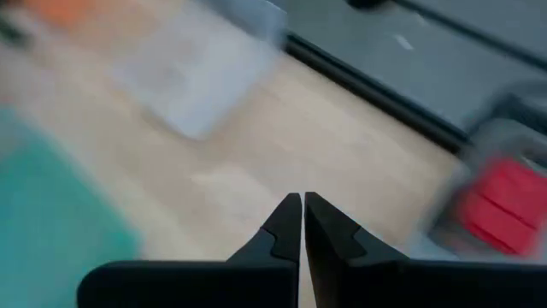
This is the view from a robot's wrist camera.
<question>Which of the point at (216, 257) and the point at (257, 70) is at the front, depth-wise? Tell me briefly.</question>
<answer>Looks like the point at (216, 257).</answer>
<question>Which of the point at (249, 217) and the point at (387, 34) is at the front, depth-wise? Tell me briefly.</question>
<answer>Looks like the point at (249, 217).</answer>
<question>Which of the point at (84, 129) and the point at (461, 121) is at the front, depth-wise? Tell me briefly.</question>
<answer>Looks like the point at (461, 121).</answer>
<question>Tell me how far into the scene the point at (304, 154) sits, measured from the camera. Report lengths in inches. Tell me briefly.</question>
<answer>Estimated at 12.5 in.</answer>
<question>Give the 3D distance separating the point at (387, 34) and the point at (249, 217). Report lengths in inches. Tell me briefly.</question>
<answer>Looks like 11.6 in.</answer>
